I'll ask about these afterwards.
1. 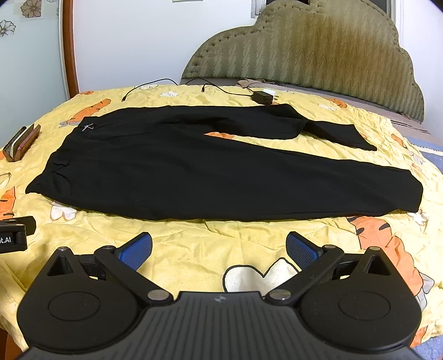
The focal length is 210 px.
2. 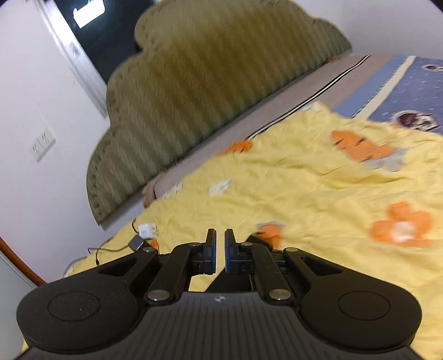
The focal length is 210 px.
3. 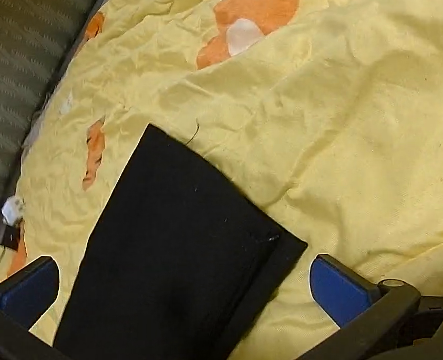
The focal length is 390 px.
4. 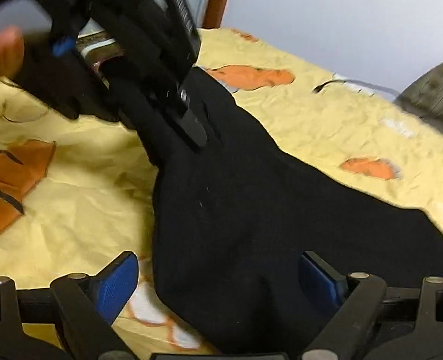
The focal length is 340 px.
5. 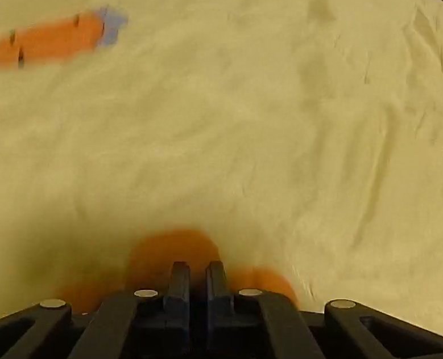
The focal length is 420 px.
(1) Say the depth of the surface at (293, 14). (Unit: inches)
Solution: 11.2 in
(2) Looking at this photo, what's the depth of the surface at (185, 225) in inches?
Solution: 7.1 in
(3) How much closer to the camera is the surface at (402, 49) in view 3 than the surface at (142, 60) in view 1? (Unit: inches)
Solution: 34.9 in
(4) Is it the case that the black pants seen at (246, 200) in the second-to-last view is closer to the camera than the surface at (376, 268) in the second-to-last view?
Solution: No
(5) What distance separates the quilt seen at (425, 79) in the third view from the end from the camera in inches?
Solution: 5.0 in
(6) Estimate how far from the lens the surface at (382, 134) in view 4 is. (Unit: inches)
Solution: 20.3 in
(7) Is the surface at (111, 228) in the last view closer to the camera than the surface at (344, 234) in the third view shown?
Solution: No
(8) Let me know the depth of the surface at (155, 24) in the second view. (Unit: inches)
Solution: 30.0 in
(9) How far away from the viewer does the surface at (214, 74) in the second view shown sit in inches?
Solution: 37.5 in
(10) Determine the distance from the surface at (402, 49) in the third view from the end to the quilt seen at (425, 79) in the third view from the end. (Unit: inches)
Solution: 0.6 in
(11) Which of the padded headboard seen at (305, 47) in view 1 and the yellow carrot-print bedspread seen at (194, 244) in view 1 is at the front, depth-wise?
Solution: The yellow carrot-print bedspread
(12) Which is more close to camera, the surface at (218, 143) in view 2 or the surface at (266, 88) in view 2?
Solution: The surface at (218, 143) in view 2
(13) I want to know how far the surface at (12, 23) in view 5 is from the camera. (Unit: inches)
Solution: 10.0 in
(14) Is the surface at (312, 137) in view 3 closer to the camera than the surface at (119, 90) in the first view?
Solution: Yes
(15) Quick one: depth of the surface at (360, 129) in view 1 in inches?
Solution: 22.4 in
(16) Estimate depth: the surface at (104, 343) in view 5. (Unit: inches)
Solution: 2.8 in
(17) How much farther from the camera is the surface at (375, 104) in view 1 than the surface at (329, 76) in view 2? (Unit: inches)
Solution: 11.7 in
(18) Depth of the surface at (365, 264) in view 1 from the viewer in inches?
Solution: 2.6 in
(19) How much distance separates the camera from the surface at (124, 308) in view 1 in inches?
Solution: 1.9 in
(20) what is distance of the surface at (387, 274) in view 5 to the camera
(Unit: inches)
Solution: 7.0 in
